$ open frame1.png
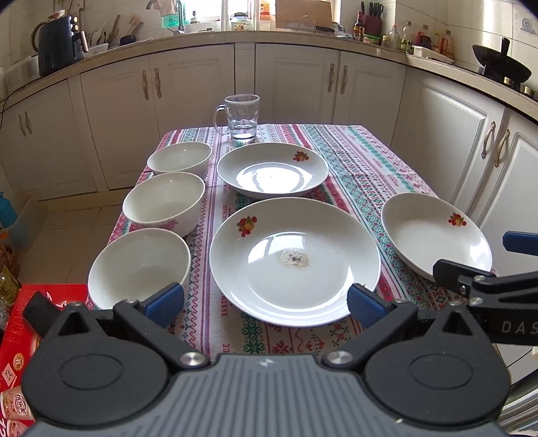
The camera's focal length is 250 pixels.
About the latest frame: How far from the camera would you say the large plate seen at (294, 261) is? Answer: 28.3cm
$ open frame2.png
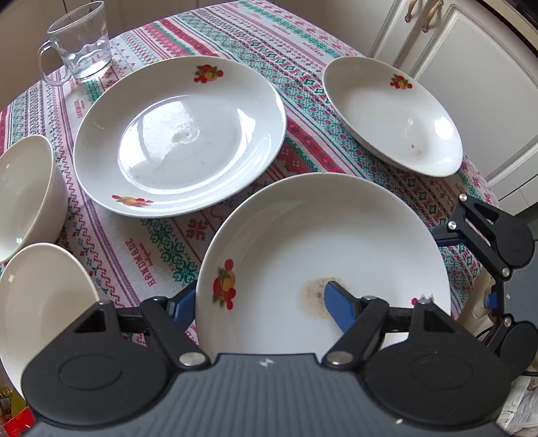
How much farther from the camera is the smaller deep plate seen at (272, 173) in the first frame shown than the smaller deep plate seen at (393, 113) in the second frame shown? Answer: 17.9cm
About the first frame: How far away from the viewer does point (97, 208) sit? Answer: 125.5cm
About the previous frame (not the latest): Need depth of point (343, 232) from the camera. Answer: 29.8cm
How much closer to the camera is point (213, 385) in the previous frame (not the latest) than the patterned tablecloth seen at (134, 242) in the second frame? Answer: 12.3cm
